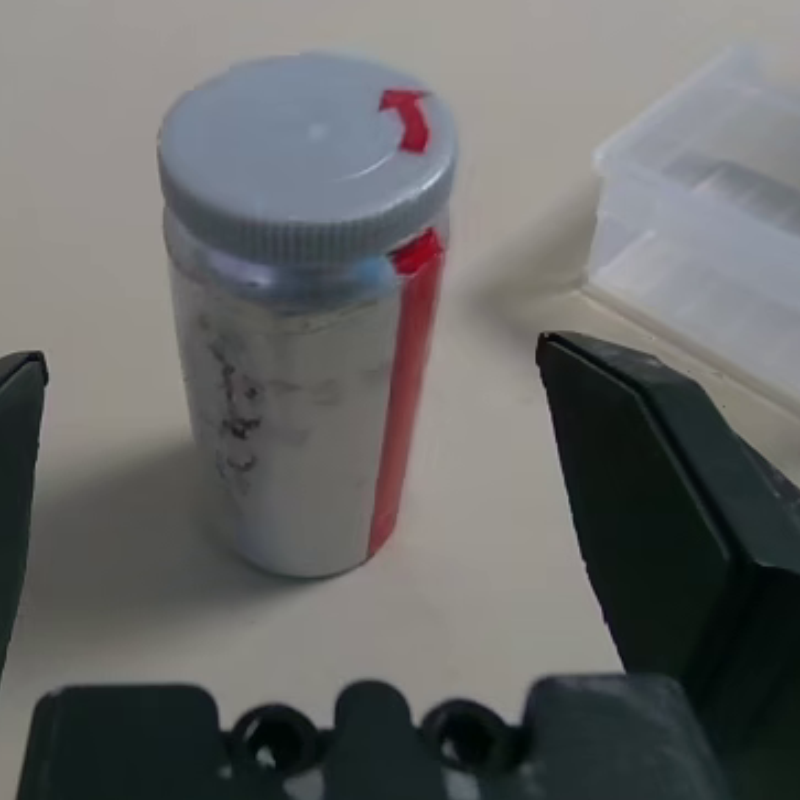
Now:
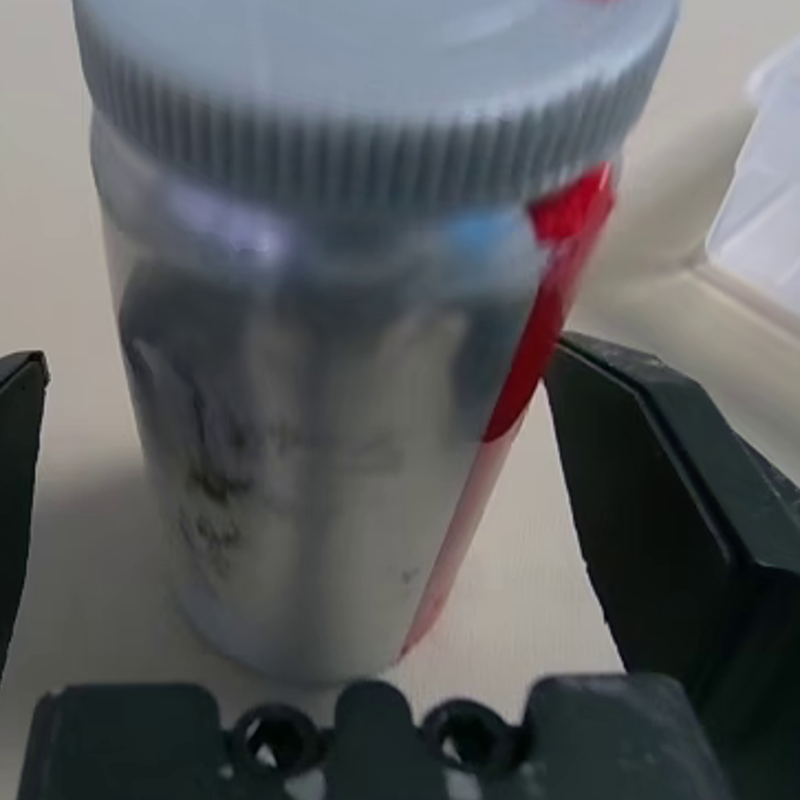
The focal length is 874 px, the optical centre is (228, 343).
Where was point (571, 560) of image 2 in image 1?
[489, 495]
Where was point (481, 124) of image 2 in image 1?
[367, 212]
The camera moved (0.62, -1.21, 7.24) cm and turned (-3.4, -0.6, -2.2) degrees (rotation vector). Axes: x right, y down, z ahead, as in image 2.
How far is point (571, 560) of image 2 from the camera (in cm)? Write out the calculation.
Match in image 1: (489, 495)
Lens distortion: small
With the camera's turn undone = (489, 495) rotated by (3.4, 0.6, 2.2) degrees = (492, 452)
Shift in y = 452 - 560 = -108 px
Pixels from centre = 452 - 343 = 109 px
Depth = (focal length · move down - pixels from centre · move ahead) / shift = (874 · (-1.21) - 109 · 7.24) / (-108) = (-1057.54 - 789.16) / (-108) = -1846.7 / (-108) = 17.1 cm
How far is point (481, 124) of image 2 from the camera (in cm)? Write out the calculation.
Match in image 1: (367, 212)
Lens distortion: small
With the camera's turn undone = (367, 212) rotated by (3.4, 0.6, 2.2) degrees = (384, 164)
Shift in x = 384 - 481 = -97 px
Pixels from centre = 384 - 228 = 156 px
Depth = (focal length · move right - pixels from centre · move ahead) / shift = (874 · 0.62 - 156 · 7.24) / (-97) = (541.88 - 1129.44) / (-97) = -587.56 / (-97) = 6.1 cm
